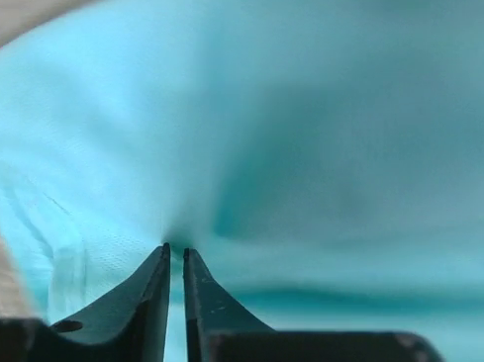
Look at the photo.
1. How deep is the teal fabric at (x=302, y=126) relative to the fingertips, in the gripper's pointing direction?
3 cm
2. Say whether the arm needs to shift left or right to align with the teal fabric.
right
